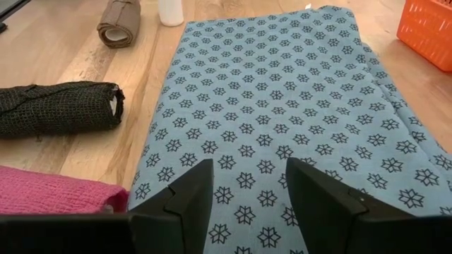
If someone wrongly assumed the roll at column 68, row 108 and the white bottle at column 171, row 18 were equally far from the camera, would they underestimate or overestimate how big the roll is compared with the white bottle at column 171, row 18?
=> Overestimate.
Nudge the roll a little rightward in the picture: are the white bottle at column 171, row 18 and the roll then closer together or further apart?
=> Closer together.
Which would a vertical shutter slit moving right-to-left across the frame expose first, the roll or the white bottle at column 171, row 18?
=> The white bottle.
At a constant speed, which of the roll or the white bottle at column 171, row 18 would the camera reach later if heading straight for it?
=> The white bottle.
